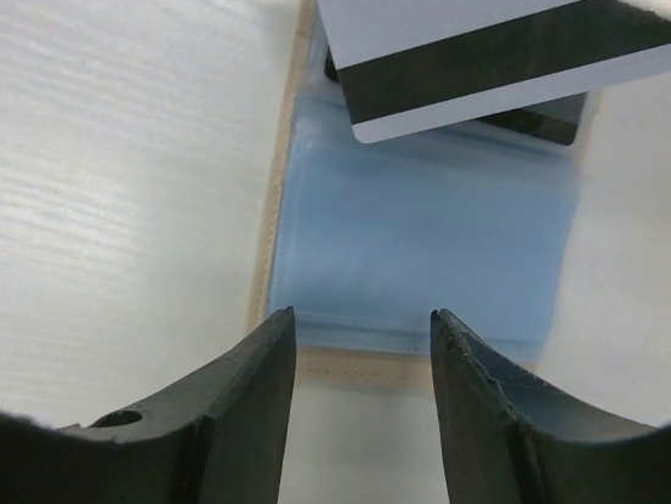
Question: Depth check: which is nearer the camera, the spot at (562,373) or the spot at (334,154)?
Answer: the spot at (334,154)

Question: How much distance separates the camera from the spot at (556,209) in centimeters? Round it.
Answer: 17 centimeters

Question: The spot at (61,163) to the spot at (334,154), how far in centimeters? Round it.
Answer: 7 centimeters

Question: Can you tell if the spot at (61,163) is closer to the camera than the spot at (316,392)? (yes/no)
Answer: yes

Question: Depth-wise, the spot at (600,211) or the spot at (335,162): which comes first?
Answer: the spot at (335,162)

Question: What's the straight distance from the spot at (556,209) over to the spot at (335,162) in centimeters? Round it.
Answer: 8 centimeters

